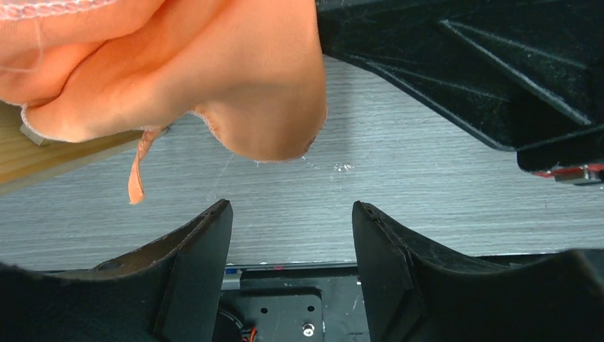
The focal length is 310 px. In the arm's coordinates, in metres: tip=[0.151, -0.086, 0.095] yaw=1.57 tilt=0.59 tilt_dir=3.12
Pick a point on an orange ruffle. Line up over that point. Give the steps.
Orange ruffle: at (235, 78)
Spot straight below the gripper: (295, 163)
Offset right in the image ~ -0.017 m
Offset up in the image ~ 0.060 m
Image right, in the arm's axes = (cos(yaw), sin(yaw)) = (cos(1.57), sin(1.57)) = (0.001, 1.000)
Image up, in the arm's axes = (-sin(yaw), cos(yaw)) = (-1.000, 0.001)
Move = offset right * image right + offset up * image up = -0.017 * (0.001, 1.000) + 0.060 * (-1.000, 0.001) = (-0.060, -0.017) m
Goal = tip + move = (0.151, -0.086) + (-0.060, -0.017) = (0.091, -0.103) m
Length of the move = sqrt((-0.060)**2 + (-0.017)**2) = 0.062 m
Lined up before the move (within 0.02 m)? 0.062 >= 0.02, so no
